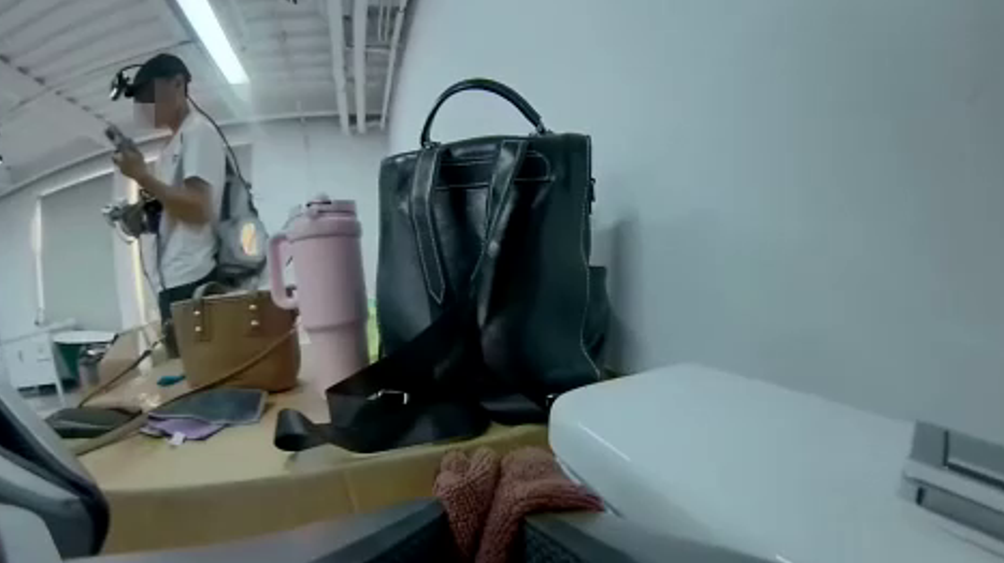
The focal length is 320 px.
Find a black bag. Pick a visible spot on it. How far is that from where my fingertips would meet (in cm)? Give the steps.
Where the fingertips would meet: pixel (463, 478), depth ~ 10.7 cm
Black bag: pixel (491, 291), depth ~ 30.1 cm
Ahead = object depth - fingertip depth = 30.1 - 10.7 = 19.4 cm
Right of the fingertips ~ 1.5 cm
Down from the fingertips ~ -8.6 cm
Distance = sqrt(ahead**2 + right**2 + down**2) = sqrt(19.4**2 + 1.5**2 + (-8.6)**2) = 21.3 cm
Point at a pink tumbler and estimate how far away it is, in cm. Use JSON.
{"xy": [319, 239], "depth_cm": 36.0}
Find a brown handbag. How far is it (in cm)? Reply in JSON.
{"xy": [233, 338], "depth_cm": 41.3}
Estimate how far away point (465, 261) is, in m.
0.304
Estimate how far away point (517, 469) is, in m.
0.103
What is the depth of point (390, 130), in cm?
296.3
